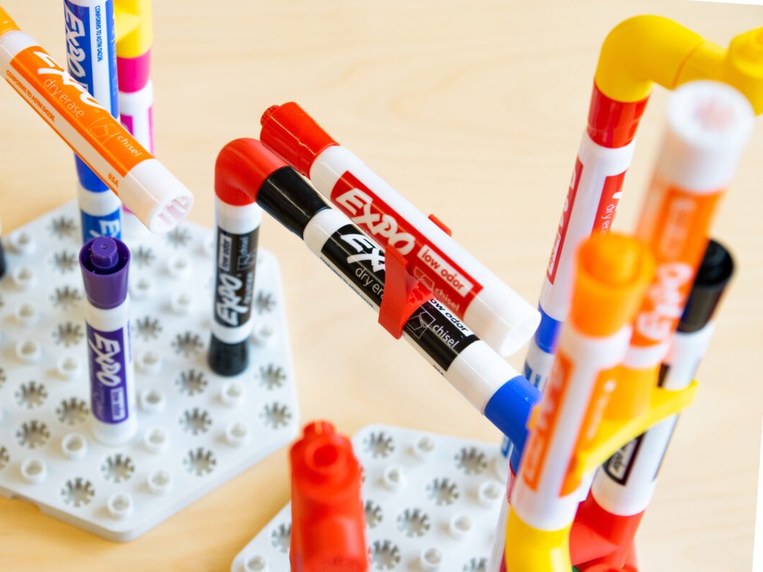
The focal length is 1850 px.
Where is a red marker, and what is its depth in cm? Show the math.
Pixel: (401, 228)
Edges: (268, 110), (525, 339)
Size in pixels = √((525 − 268)² + (339 − 110)²) = 344 px
Real size ≈ 12.1 cm
Distance from the camera = focal length × real size / size in pixels = 1850 × 12.1 / 344 = 65.1 cm
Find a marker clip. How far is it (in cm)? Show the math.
Pixel: (401, 289)
Edges: (389, 333), (429, 214)
Size in pixels = √((429 − 389)² + (333 − 214)²) = 126 px
Real size ≈ 4.6 cm
Distance from the camera = focal length × real size / size in pixels = 1850 × 4.6 / 126 = 67.5 cm
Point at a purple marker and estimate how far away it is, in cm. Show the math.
Pixel: (109, 339)
Edges: (102, 236), (114, 444)
Size in pixels = √((114 − 102)² + (444 − 236)²) = 208 px
Real size ≈ 8.2 cm
Distance from the camera = focal length × real size / size in pixels = 1850 × 8.2 / 208 = 72.9 cm
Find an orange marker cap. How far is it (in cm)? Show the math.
Pixel: (609, 283)
Edges: (588, 335), (627, 236)
Size in pixels = √((627 − 588)² + (335 − 236)²) = 106 px
Real size ≈ 2.9 cm
Distance from the camera = focal length × real size / size in pixels = 1850 × 2.9 / 106 = 50.6 cm
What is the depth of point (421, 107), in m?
0.947
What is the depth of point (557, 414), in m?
0.549
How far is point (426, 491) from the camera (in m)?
0.790
